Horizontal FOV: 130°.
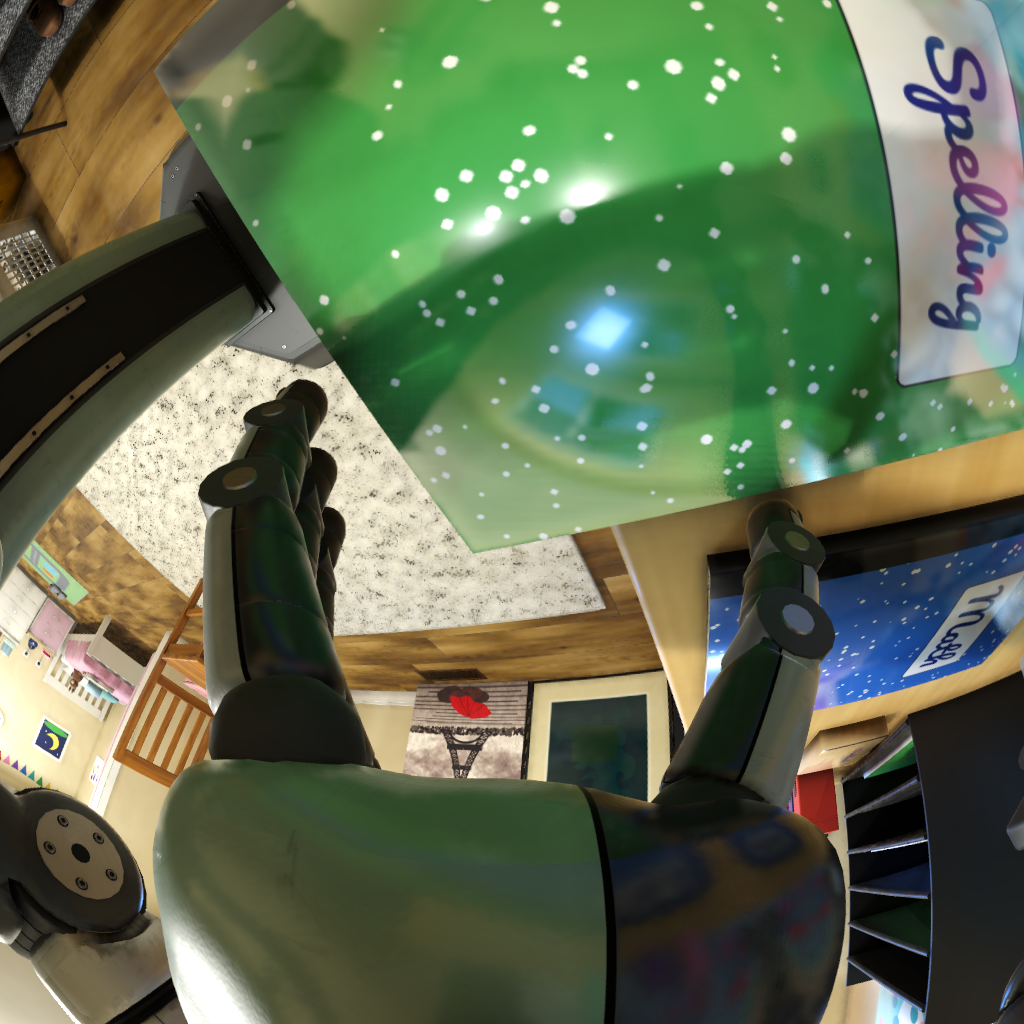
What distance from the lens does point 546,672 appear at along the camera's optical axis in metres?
1.936

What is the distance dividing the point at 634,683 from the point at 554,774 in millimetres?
527

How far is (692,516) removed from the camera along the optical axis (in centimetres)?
14.7

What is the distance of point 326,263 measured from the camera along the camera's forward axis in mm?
91

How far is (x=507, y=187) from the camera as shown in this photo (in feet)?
0.250

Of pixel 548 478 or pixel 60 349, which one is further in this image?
pixel 60 349

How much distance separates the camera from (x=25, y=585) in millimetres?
2881

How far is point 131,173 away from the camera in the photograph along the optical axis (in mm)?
573

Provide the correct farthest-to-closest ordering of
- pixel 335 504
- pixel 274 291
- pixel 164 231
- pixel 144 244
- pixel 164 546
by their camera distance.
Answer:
1. pixel 164 546
2. pixel 335 504
3. pixel 274 291
4. pixel 164 231
5. pixel 144 244

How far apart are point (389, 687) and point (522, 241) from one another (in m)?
2.636

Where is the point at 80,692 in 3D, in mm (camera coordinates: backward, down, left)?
(-3469, 2282, 5455)

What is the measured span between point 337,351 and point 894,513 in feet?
0.660

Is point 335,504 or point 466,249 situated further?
point 335,504

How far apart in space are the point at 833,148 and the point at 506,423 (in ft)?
0.356

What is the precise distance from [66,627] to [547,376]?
250.00 inches

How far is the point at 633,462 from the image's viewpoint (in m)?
0.124

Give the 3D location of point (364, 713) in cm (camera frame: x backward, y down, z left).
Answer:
(-239.9, 120.1, 87.9)

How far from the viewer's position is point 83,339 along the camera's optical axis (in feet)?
0.997

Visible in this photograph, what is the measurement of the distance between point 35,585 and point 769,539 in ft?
20.853

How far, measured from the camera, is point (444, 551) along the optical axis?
1.380 m

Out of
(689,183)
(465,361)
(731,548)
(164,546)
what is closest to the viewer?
(689,183)

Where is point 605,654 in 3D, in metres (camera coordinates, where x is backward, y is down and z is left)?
(-1.751, 0.583, -0.382)

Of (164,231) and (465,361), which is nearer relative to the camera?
(465,361)
